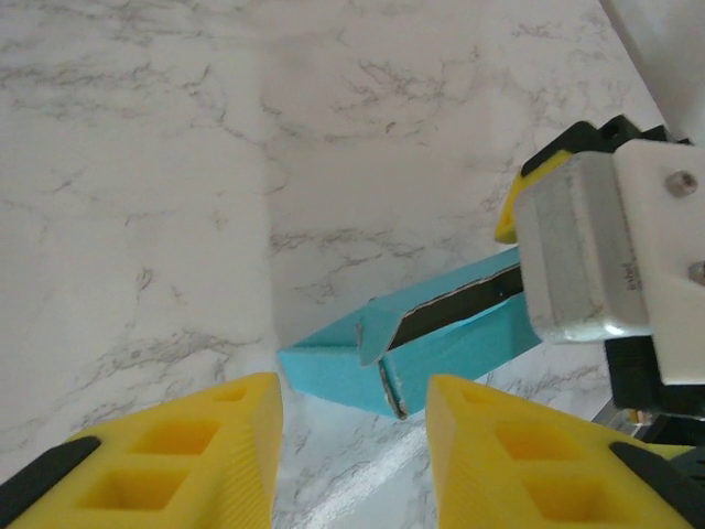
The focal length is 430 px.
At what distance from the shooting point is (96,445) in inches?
2.48

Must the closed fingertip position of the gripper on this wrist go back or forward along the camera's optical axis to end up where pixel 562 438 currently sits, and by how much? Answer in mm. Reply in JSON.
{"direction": "back", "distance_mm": 29}

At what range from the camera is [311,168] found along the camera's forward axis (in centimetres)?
32.2

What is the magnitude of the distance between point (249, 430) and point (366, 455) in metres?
0.242

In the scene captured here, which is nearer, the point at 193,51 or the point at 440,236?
the point at 193,51

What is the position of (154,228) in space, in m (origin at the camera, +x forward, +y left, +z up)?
(0.266, 0.122, 0.021)

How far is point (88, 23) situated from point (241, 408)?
1.026 ft

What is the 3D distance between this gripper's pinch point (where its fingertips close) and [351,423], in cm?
20.8

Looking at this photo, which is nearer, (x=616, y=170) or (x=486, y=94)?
(x=616, y=170)

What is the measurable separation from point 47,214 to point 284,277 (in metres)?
0.142

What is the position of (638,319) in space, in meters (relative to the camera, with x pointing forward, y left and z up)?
(0.088, -0.059, -0.012)

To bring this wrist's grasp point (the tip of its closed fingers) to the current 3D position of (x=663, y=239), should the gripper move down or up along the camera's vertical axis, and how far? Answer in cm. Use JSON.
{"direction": "up", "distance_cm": 3.4}

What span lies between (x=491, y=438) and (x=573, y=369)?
1.222 ft

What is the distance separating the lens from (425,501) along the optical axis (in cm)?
29.7

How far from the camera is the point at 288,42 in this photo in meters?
0.340

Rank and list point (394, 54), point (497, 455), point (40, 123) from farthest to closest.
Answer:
point (394, 54) → point (40, 123) → point (497, 455)

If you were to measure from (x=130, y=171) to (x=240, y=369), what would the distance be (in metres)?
0.142

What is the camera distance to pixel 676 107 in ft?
1.916

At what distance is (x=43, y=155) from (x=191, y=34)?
133 millimetres

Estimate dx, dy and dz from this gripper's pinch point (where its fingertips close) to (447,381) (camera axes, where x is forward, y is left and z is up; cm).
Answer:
(-1.0, -1.8, 0.6)

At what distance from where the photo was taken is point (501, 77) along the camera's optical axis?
1.443ft

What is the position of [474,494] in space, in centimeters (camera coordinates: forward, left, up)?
(6.2, -1.8, -3.3)

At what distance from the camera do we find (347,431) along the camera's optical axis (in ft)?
0.939

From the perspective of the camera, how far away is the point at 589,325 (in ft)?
0.298

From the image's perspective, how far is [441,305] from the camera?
173 millimetres

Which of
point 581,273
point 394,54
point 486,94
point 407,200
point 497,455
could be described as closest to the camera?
point 497,455

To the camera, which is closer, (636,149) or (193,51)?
(636,149)
